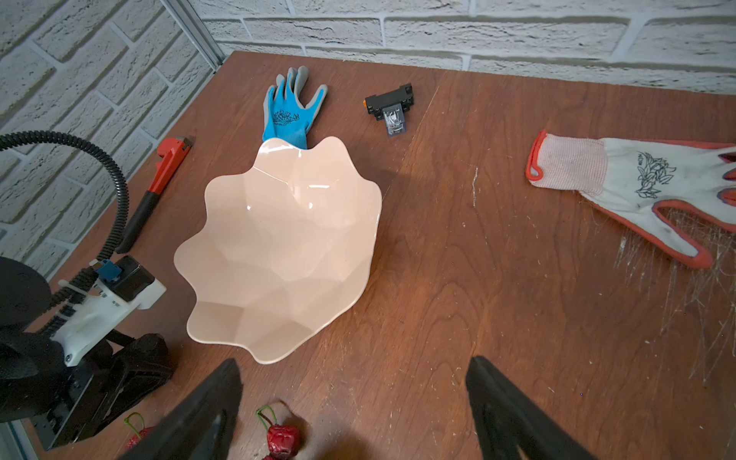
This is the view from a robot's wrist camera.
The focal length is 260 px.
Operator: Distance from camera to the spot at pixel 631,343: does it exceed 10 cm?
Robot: Yes
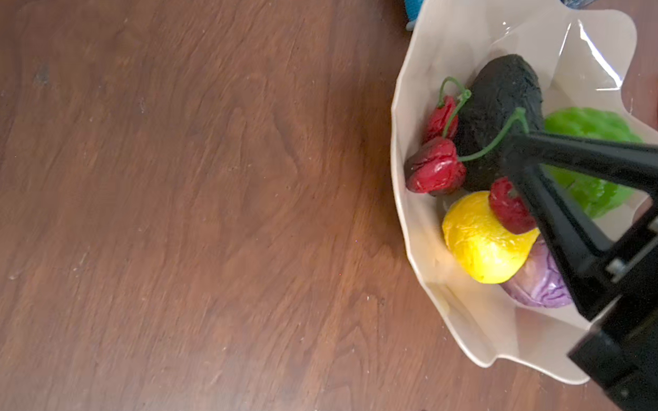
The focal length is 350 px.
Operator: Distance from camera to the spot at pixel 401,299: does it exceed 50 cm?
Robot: No
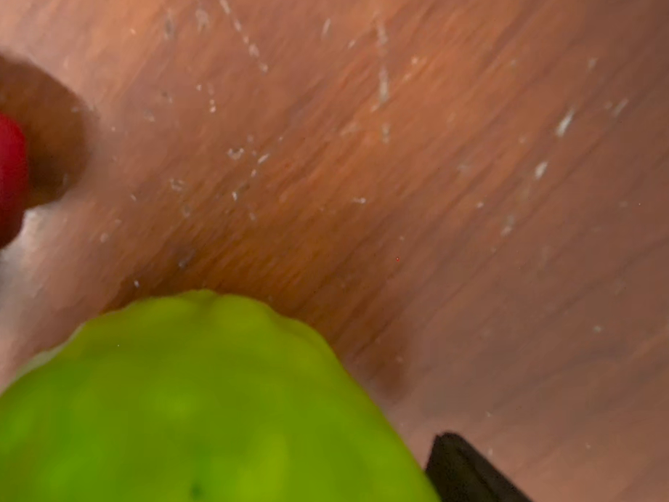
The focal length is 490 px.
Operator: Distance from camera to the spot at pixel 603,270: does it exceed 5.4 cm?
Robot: Yes
